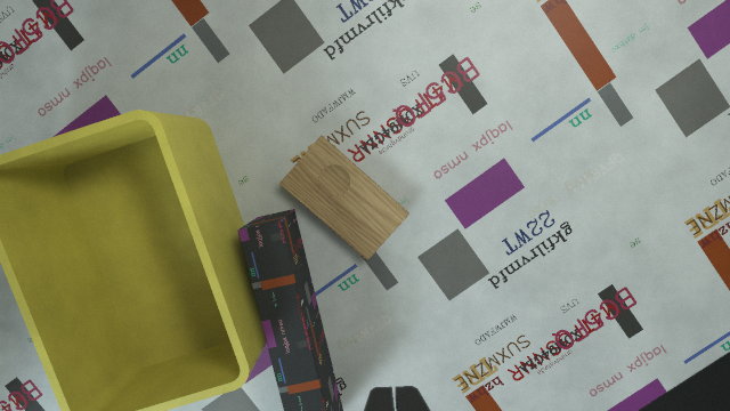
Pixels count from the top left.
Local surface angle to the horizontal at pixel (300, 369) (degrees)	0 degrees
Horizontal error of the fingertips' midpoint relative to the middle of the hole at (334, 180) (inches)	1.8 inches
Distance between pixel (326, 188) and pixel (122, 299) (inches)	7.1 inches
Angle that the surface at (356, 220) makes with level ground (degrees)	0 degrees
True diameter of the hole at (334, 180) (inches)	0.9 inches
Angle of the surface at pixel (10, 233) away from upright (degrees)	0 degrees
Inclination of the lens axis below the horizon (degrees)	83 degrees
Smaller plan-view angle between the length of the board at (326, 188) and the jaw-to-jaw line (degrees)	44 degrees
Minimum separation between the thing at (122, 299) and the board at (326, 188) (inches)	1.5 inches
